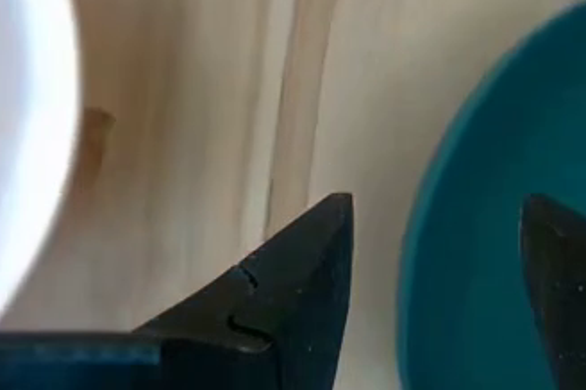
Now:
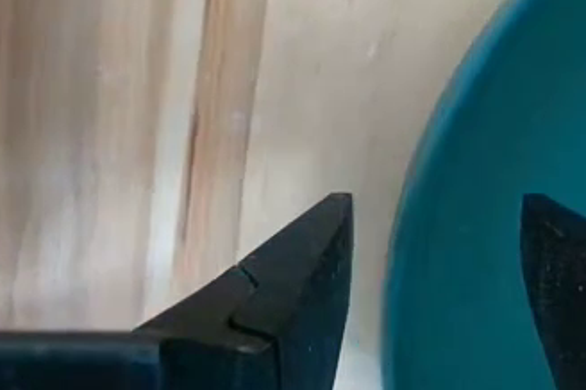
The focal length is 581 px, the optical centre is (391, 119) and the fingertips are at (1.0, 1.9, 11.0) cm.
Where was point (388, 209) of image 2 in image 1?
[398, 240]
